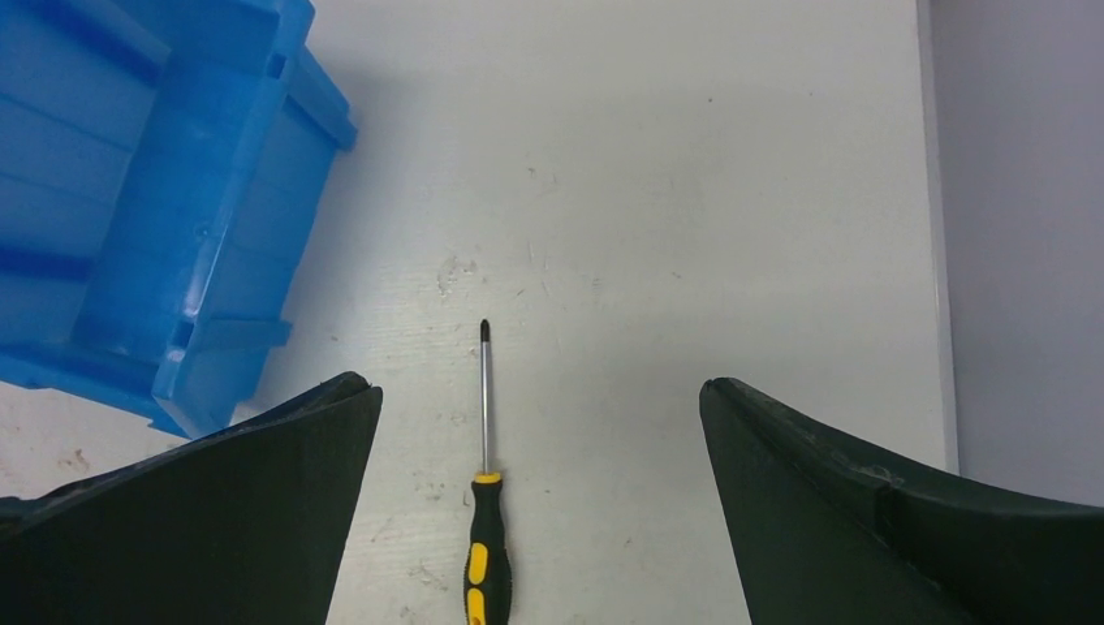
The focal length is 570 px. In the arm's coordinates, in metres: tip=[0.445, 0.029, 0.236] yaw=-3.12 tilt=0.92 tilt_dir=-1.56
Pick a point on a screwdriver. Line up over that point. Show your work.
Screwdriver: pixel (484, 487)
Where the gripper would land: (537, 354)
Error right in the image ~ -0.033 m
Error up in the image ~ -0.084 m
Image right, in the arm's axes = (cos(yaw), sin(yaw)) = (cos(-3.12), sin(-3.12)) = (-1.000, -0.022)
Image up, in the arm's axes = (-sin(yaw), cos(yaw)) = (0.022, -1.000)
Move = error right * image right + error up * image up = -0.033 * (-1.000, -0.022) + (-0.084) * (0.022, -1.000) = (0.031, 0.085) m
Goal = tip + move = (0.445, 0.029) + (0.031, 0.085) = (0.476, 0.114) m
Distance to move = sqrt(0.031**2 + 0.085**2) = 0.090 m
Lined up to begin with (within 0.02 m)? 0.090 >= 0.02, so no
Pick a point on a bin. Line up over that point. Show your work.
Bin: pixel (156, 197)
Where the gripper would land: (537, 354)
Error right in the image ~ -0.254 m
Error up in the image ~ 0.104 m
Image right, in the arm's axes = (cos(yaw), sin(yaw)) = (cos(-3.12), sin(-3.12)) = (-1.000, -0.022)
Image up, in the arm's axes = (-sin(yaw), cos(yaw)) = (0.022, -1.000)
Move = error right * image right + error up * image up = -0.254 * (-1.000, -0.022) + 0.104 * (0.022, -1.000) = (0.256, -0.098) m
Goal = tip + move = (0.445, 0.029) + (0.256, -0.098) = (0.701, -0.069) m
Distance to move = sqrt(0.256**2 + (-0.098)**2) = 0.274 m
Lined up to begin with (within 0.02 m)? 0.274 >= 0.02, so no
